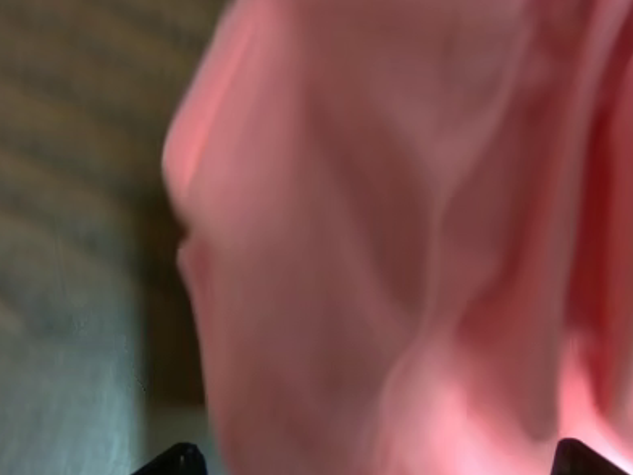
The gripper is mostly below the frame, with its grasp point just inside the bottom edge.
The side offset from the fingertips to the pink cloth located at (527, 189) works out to 1.5 inches right.
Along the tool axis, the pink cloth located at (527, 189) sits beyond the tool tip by 1.9 inches.
